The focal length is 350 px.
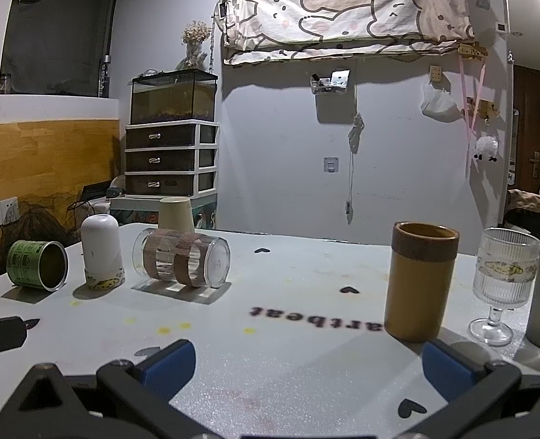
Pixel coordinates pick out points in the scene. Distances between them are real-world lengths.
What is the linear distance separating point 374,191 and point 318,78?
471 mm

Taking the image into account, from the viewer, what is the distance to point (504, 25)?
952 mm

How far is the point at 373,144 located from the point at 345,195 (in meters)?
0.221

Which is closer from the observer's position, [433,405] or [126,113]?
[433,405]

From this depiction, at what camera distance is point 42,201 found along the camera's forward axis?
115.5cm

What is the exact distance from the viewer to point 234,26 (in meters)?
1.244

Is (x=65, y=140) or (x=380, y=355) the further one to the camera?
(x=65, y=140)

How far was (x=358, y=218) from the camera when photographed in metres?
1.297

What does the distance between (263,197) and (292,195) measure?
11.9 cm

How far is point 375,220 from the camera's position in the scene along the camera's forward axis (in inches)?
50.20

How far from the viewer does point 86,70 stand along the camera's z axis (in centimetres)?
138.6

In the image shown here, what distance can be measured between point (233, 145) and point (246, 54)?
373mm

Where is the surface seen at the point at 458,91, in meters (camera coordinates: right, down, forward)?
(0.655, -0.478, 1.068)

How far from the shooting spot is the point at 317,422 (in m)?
0.231

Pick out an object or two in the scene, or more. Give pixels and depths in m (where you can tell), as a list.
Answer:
- white cup (102, 259): 0.467 m
- ribbed wine glass (500, 285)
- beige cup (176, 213): 0.588 m
- upright brown cup (423, 280): 0.324 m

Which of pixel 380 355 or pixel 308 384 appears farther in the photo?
pixel 380 355

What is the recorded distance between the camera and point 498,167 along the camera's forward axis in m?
1.079

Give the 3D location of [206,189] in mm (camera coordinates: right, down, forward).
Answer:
(-249, -119, 1367)
